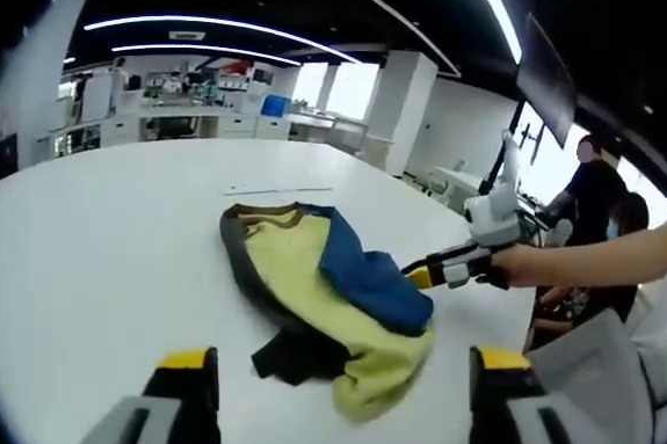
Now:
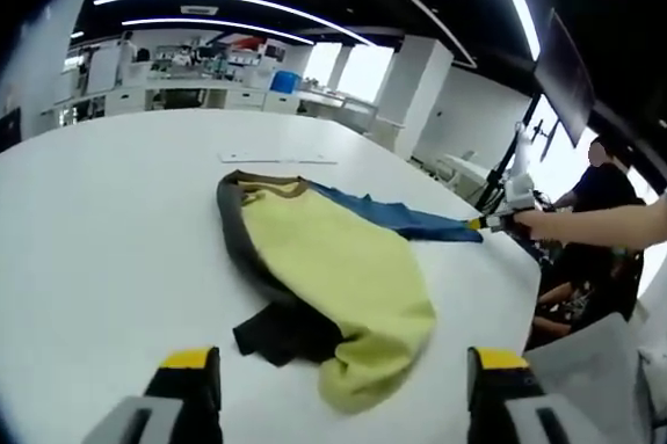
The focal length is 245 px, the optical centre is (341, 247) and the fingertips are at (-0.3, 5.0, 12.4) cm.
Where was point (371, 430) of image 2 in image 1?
[383, 435]
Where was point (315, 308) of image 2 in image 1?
[322, 332]
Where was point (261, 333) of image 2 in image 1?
[276, 357]
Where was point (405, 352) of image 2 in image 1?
[408, 363]
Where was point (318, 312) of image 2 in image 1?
[325, 335]
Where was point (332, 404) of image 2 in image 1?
[346, 414]
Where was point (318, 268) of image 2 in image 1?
[322, 295]
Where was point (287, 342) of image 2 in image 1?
[300, 364]
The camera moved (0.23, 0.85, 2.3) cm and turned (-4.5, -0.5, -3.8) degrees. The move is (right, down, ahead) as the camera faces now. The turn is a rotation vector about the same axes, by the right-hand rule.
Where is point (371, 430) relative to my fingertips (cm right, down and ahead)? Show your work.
Same point in image 1: (383, 435)
Lens distortion: too large to triangulate
Depth by eye ≈ 15.1 cm
Right of the camera ≈ 2.4 cm
Down from the camera ≈ 14.3 cm
From the fingertips = (right, down, depth) − fingertips = (2.4, 14.3, 15.1) − (-0.3, 5.0, 12.4) = (2.7, 9.3, 2.7) cm
Between the fingers? no
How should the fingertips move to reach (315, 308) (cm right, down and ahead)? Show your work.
Same point in image 1: (322, 332)
Lens distortion: small
Corrected for the turn = (322, 332) rotated by (4.5, 0.5, 3.8) degrees = (320, 310)
Shift in x = 320 − 315 = 5 px, too small to triangulate
Depth by eye ≈ 19.2 cm
Right of the camera = (x − centre x) × depth ÷ focal length = (315 − 341) × 19.2 ÷ 245 = -2.0 cm
Down from the camera = (y − centre y) × depth ÷ focal length = (308 − 247) × 19.2 ÷ 245 = 4.8 cm
From the fingertips = (right, down, depth) − fingertips = (-2.0, 4.8, 19.2) − (-0.3, 5.0, 12.4) = (-1.7, -0.2, 6.8) cm
Between the fingers? no
